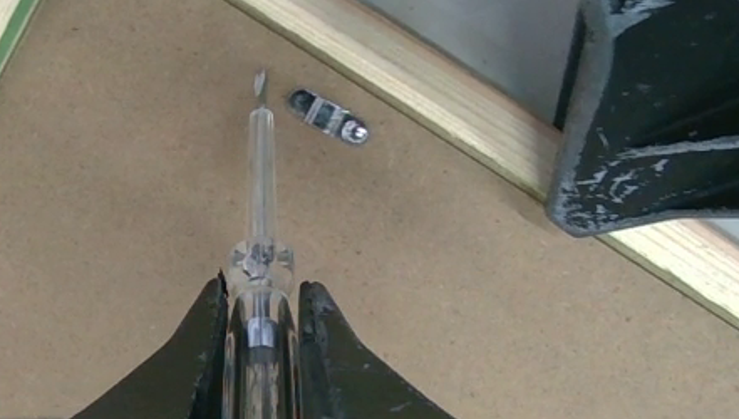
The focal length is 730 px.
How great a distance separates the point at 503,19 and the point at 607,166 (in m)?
0.060

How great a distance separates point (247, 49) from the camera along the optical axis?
190 mm

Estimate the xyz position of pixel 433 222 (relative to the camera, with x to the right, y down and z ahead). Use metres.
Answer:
(0.016, 0.003, 0.199)

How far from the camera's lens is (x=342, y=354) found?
0.340ft

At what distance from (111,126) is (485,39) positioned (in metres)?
0.105

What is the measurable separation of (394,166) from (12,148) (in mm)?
107

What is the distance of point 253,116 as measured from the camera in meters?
0.186

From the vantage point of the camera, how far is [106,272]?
199mm

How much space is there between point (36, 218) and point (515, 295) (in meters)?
0.135

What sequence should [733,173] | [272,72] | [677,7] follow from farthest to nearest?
1. [272,72]
2. [733,173]
3. [677,7]

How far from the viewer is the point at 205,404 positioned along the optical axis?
84mm

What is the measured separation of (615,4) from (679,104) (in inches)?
1.42

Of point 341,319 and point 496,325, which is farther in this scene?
point 496,325

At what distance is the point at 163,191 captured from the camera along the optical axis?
195 millimetres

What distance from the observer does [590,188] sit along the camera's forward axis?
0.169 metres

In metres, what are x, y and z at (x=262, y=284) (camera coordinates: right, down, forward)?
(-0.020, 0.014, 0.132)

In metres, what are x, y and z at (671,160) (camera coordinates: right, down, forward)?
(0.060, -0.010, 0.156)

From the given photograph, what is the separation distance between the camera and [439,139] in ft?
0.643

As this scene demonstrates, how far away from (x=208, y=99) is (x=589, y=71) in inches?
3.91

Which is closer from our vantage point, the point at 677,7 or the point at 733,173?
the point at 677,7

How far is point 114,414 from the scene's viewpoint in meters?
0.079

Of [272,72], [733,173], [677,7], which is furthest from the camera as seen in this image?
[272,72]

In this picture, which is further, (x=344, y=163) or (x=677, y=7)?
(x=344, y=163)
